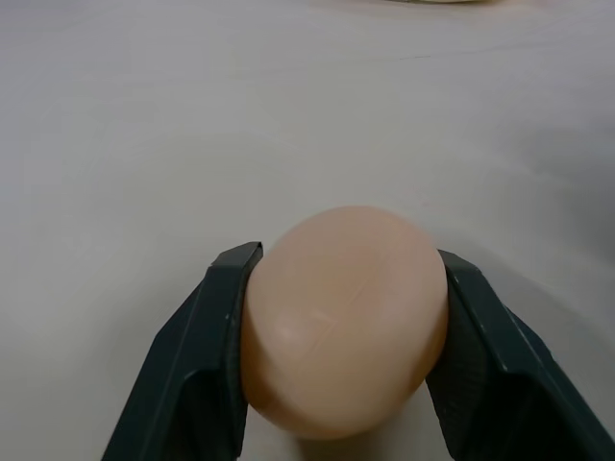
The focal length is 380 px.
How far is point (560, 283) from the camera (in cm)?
10.2
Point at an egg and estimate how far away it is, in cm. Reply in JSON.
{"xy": [344, 319], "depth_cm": 6.4}
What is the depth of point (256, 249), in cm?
8.5
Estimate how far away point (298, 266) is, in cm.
7.2
